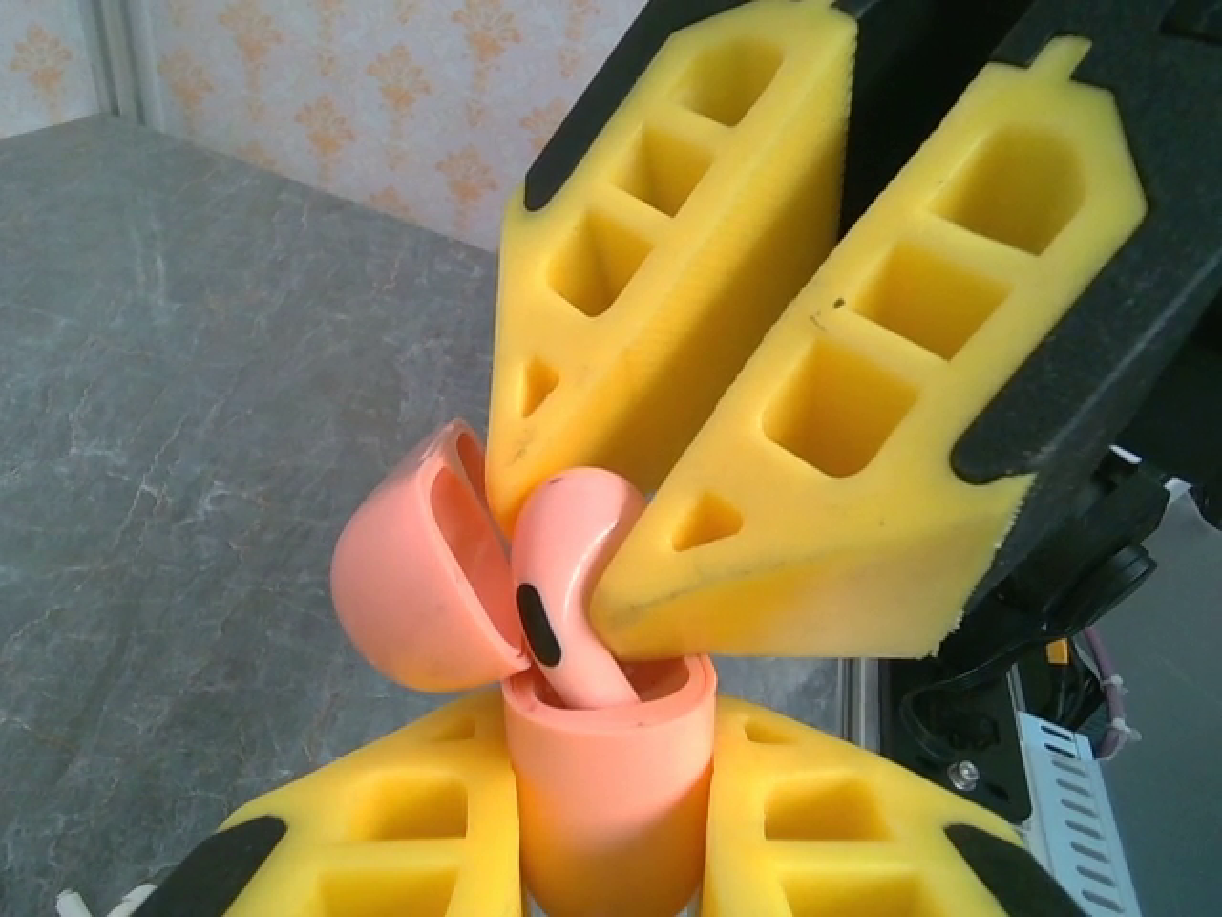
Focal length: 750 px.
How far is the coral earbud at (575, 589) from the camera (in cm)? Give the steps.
Physical size ≈ 2.2 cm
Endpoints: (572, 707), (579, 468)
Size in pixels = √((579 − 572)² + (707 − 468)²) = 239 px
Depth = focal length × physical size ÷ size in pixels = 750 × 2.2 ÷ 239 = 6.9 cm
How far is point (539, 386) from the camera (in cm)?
8.0
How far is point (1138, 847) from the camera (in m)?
0.358
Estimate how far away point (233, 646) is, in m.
0.320
